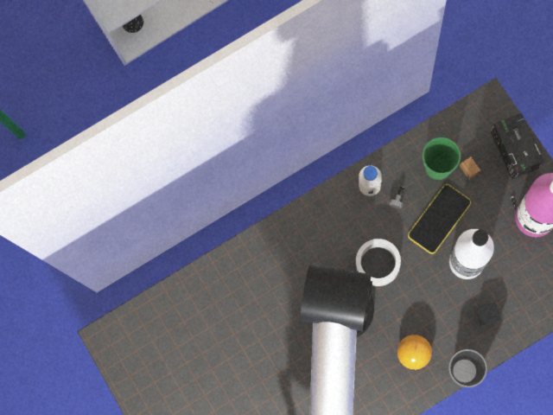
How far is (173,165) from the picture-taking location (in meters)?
2.652

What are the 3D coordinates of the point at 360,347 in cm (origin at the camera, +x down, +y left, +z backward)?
(30.2, -18.2, -251.4)

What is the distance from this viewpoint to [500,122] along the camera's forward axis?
99.30 inches

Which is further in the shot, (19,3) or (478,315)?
(19,3)

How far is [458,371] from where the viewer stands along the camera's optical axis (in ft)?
8.151

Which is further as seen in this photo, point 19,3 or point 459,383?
point 19,3

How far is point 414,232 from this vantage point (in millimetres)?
2548

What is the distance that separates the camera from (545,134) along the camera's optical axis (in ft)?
10.855

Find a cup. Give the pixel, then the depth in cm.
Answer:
(441, 157), 258.3 cm

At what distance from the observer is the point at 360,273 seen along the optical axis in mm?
2044

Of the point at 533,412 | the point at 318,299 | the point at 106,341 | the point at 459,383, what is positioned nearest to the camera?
the point at 318,299

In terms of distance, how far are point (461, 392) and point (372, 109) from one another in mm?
813

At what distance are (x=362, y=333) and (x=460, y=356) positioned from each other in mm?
214

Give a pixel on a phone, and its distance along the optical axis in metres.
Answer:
(439,219), 2.550 metres

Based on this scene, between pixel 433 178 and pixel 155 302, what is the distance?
0.673 meters

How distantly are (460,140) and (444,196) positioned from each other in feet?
0.446

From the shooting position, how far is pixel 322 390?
2078 mm

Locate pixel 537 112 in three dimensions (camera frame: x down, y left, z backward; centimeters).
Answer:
(-27.0, -74.5, -332.3)

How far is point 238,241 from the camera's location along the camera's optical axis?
2581 millimetres
